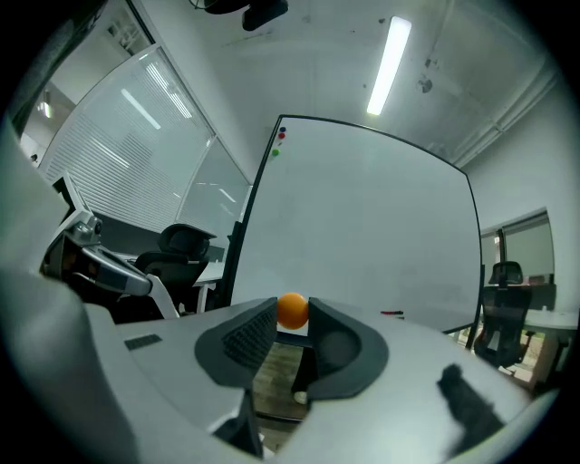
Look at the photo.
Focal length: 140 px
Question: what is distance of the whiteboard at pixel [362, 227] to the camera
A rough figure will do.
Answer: Maybe 16 inches.

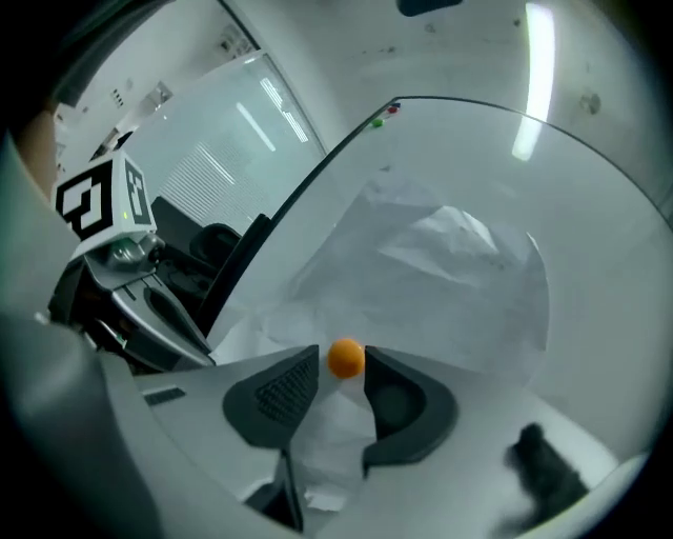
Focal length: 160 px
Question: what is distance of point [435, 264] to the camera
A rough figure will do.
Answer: Maybe 5 inches.

